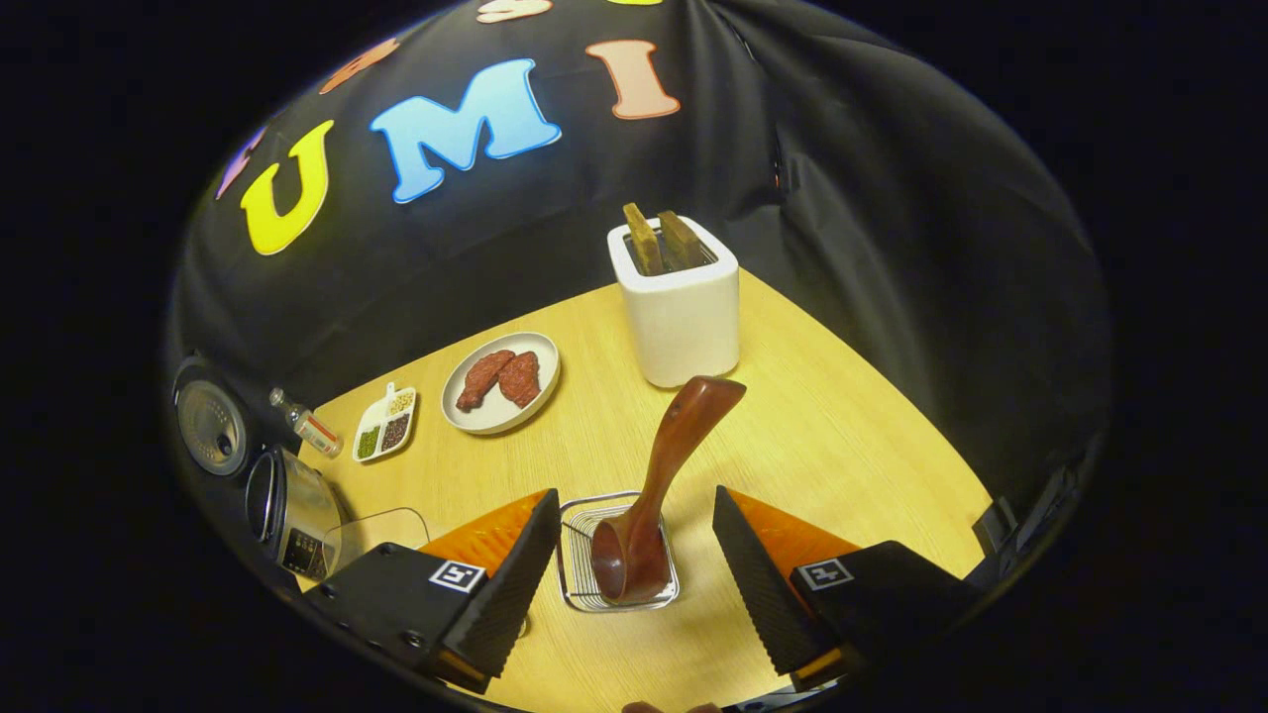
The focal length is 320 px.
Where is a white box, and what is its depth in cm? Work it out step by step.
Location: (680, 303)
Endpoints: (626, 311), (738, 282)
Apparent size = √((738 - 626)² + (311 - 282)²) = 116 px
Real size ≈ 11.3 cm
Depth = focal length × real size / apparent size = 320 × 11.3 / 116 = 31.2 cm
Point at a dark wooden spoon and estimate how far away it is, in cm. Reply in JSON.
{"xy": [627, 543], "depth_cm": 16.3}
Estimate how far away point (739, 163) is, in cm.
61.4
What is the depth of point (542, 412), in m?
0.400
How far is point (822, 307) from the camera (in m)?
0.719
